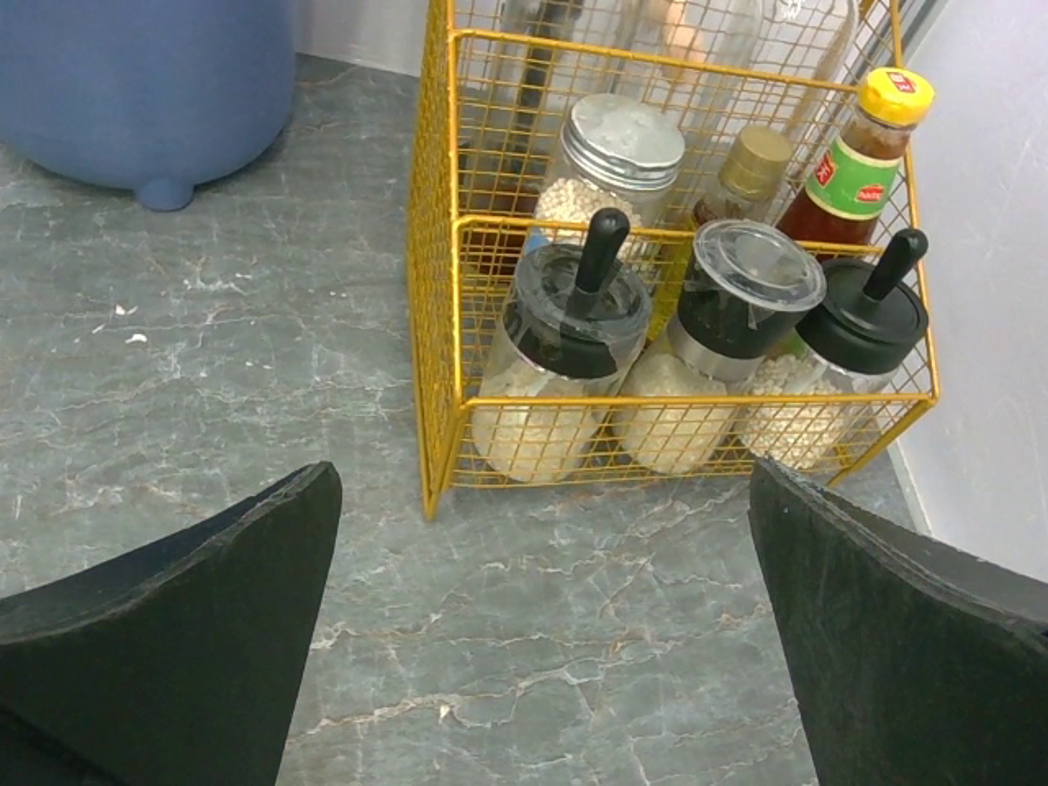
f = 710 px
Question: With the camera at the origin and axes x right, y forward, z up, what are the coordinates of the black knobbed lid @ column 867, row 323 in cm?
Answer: [15.6, 34.4, 3.4]

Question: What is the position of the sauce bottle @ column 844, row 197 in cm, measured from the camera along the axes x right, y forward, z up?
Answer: [15.3, 36.4, 10.2]

